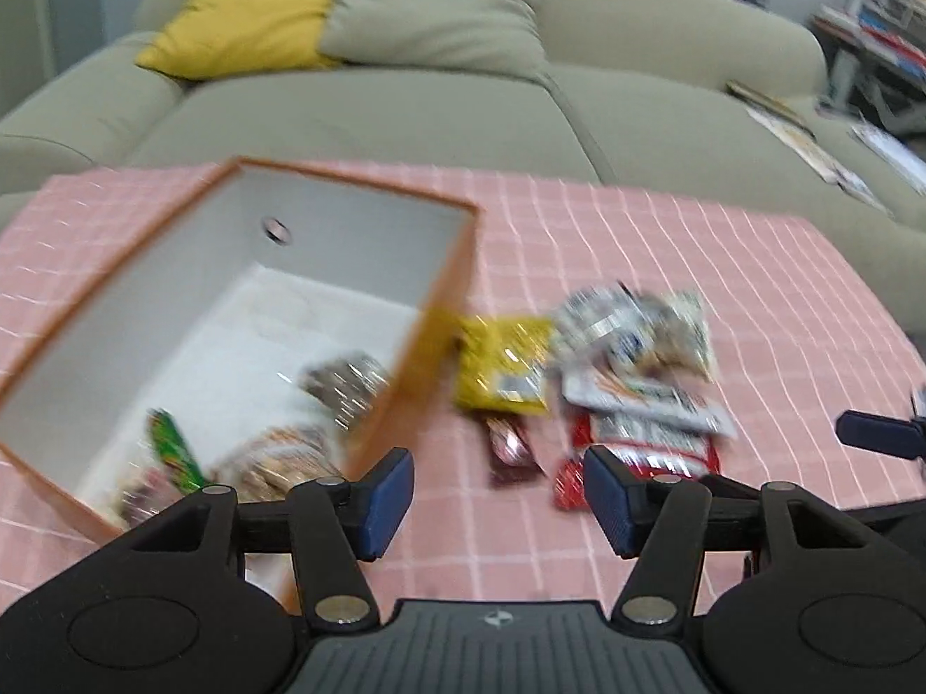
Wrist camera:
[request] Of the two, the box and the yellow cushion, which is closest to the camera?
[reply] The box
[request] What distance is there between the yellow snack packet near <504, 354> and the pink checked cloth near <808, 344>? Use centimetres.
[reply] About 33.4 cm
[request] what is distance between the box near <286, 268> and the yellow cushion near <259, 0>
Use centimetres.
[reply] About 72.8 cm
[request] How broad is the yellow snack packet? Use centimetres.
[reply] About 6.0 cm
